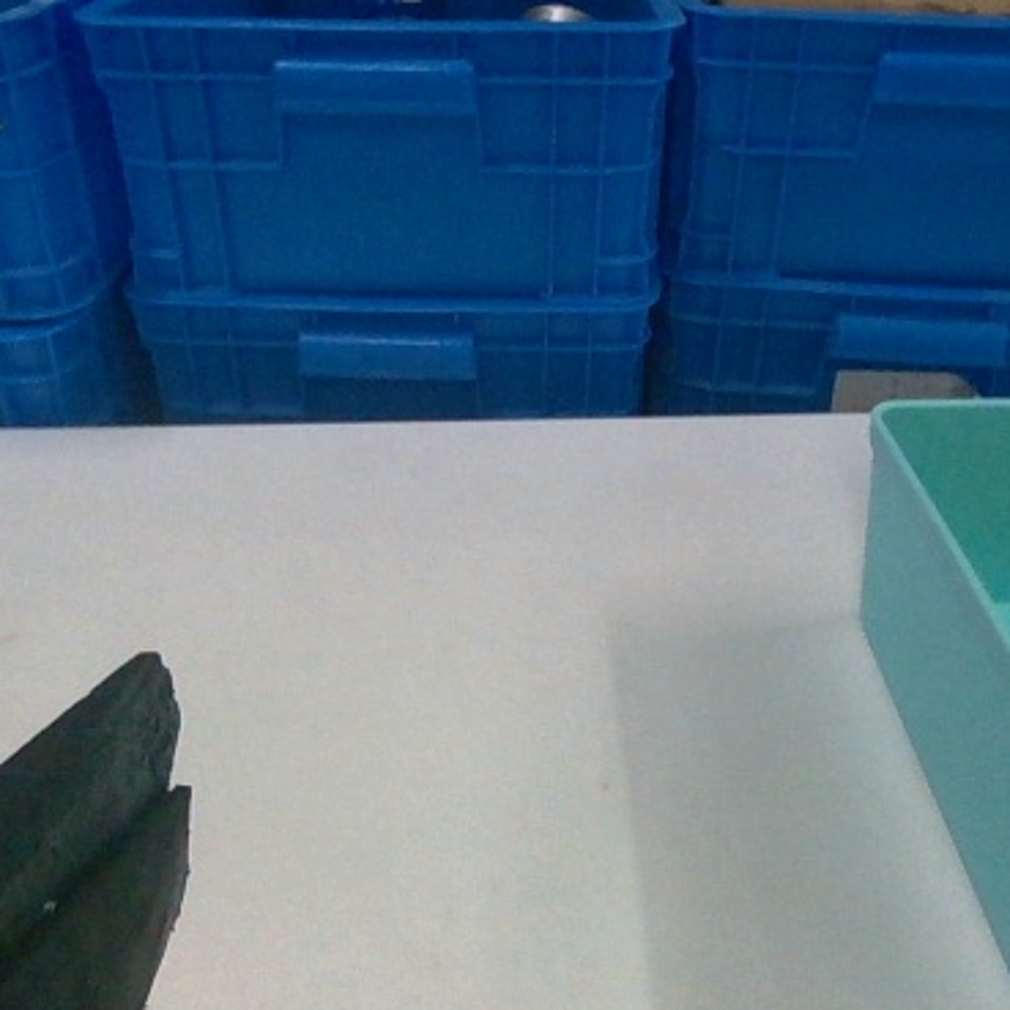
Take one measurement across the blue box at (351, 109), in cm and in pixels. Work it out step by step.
Physical size ≈ 29.3 cm
Edges: (113, 109), (663, 109)
Apparent size = 663 - 113 = 550 px
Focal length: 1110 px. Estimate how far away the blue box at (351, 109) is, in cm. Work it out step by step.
Distance = focal length * physical size / apparent size = 1110 * 29.3 / 550 = 59.1 cm
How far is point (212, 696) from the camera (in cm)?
44.2
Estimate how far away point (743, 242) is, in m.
0.667
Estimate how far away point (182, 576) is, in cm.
50.9
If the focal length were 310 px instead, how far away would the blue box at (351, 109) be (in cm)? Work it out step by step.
Distance = focal length * physical size / apparent size = 310 * 29.3 / 550 = 16.5 cm
